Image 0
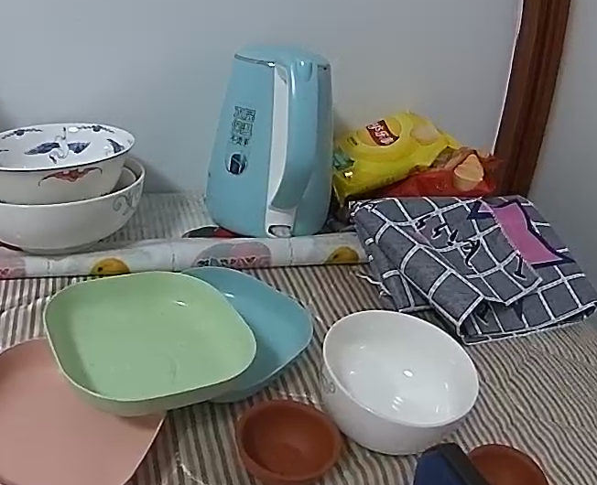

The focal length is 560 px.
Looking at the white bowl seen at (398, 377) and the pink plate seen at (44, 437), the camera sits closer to the pink plate.
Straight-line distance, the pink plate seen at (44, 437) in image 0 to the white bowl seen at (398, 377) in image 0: 10.9 inches.
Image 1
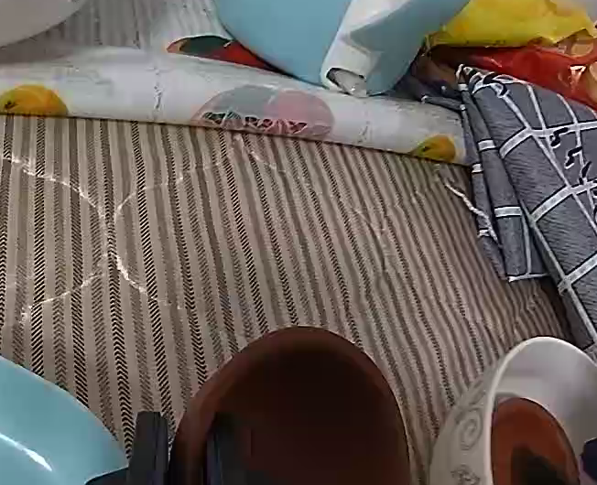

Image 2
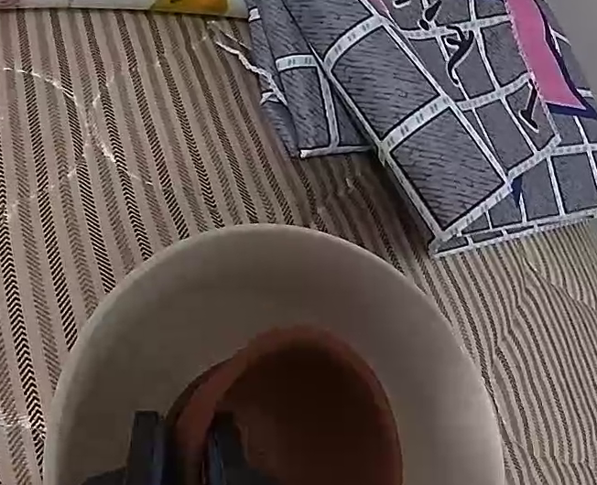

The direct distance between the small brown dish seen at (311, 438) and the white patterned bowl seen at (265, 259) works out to 1.8 inches.
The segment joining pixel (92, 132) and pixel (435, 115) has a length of 5.3 inches.
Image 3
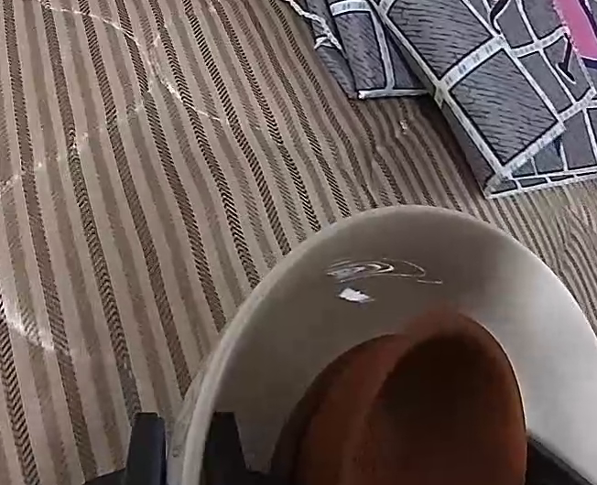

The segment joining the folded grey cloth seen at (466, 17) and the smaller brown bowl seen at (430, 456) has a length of 6.8 inches.
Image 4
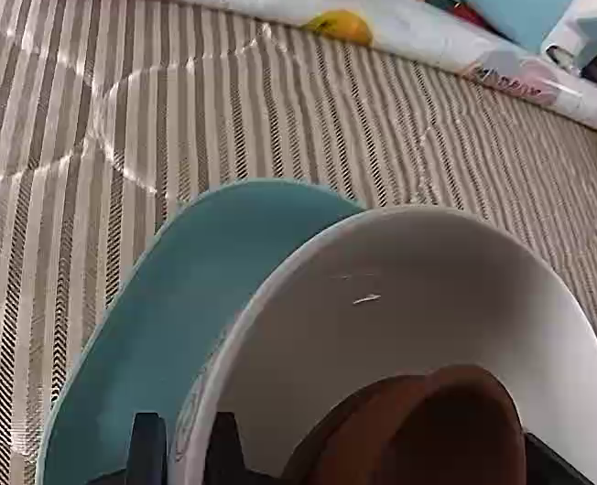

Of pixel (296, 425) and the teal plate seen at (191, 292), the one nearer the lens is pixel (296, 425).
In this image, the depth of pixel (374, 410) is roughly 3.8 inches.
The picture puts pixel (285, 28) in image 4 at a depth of 10.7 inches.
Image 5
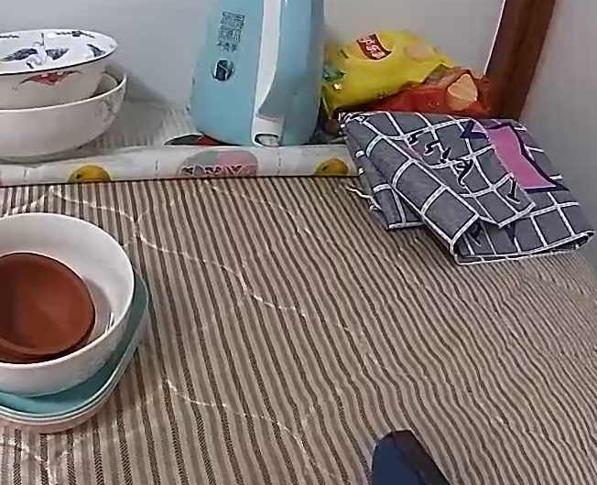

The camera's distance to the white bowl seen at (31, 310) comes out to 11.7 inches.
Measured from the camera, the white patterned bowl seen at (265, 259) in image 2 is 5.6 inches away.
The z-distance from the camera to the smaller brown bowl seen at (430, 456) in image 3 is 4.8 inches.
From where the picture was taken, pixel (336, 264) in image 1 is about 11.1 inches away.
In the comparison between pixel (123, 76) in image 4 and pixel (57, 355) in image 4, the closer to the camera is pixel (57, 355) in image 4.
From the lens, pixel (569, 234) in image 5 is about 23.0 inches away.
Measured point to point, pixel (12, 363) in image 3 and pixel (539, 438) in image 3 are 5.8 inches apart.
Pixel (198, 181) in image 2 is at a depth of 8.6 inches.
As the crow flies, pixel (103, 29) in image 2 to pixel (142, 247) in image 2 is 4.6 inches.
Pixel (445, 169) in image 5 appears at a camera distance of 22.9 inches.
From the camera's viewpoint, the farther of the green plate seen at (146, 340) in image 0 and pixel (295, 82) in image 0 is pixel (295, 82) in image 0.
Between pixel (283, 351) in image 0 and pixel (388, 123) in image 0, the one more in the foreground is pixel (283, 351) in image 0.
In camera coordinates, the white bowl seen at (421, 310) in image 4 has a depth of 5.5 inches.
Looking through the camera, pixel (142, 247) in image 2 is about 7.4 inches away.
